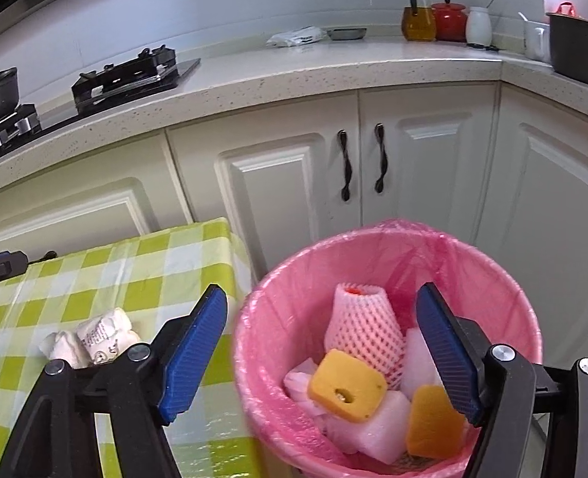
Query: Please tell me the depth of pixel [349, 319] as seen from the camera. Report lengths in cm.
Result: 30 cm
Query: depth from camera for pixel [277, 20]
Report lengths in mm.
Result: 800 mm
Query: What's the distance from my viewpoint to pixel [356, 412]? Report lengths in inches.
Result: 10 in
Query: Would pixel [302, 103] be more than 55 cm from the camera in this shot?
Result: nope
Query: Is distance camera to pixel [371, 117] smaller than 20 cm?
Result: nope
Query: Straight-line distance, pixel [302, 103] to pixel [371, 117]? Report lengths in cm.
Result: 12 cm
